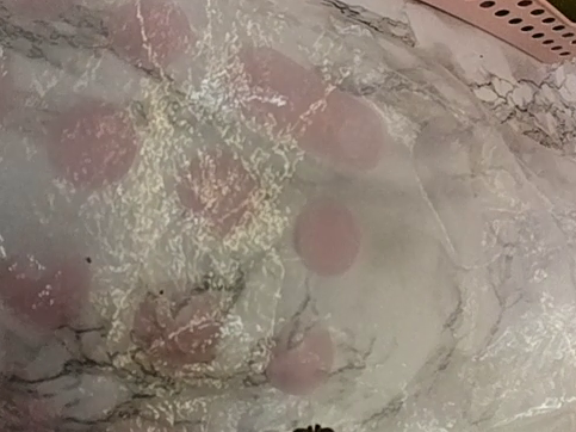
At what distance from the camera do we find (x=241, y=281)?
0.120m

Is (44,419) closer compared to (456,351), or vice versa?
(44,419)

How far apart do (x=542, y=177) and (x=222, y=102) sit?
0.201m

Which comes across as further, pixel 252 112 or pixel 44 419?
pixel 252 112

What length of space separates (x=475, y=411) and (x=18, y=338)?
0.188 meters

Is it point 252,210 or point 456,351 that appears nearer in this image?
point 252,210

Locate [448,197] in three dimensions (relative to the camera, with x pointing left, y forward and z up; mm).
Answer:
(-71, 169, 9)

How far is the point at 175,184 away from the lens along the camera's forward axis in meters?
0.115

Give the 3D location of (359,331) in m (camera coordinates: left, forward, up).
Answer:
(-0.025, 0.137, -0.041)

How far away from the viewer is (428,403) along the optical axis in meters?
0.148

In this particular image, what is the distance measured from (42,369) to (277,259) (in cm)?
7.8

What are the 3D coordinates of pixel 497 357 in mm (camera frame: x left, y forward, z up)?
(-104, 174, -70)

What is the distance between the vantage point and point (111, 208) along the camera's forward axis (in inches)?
4.13

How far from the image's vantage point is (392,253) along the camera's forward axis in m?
0.149

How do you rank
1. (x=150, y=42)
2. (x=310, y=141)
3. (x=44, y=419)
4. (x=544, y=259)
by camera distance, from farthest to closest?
(x=544, y=259)
(x=310, y=141)
(x=150, y=42)
(x=44, y=419)

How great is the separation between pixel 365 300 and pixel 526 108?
17.7 cm

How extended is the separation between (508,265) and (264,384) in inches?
5.57

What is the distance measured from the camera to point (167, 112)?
0.116 metres

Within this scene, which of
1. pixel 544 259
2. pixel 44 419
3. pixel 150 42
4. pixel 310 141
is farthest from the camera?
pixel 544 259

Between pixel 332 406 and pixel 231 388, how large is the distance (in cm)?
3.8

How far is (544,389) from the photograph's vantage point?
0.195m

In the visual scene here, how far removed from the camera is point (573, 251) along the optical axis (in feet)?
0.749

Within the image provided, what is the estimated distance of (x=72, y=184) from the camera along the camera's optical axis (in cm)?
10.1
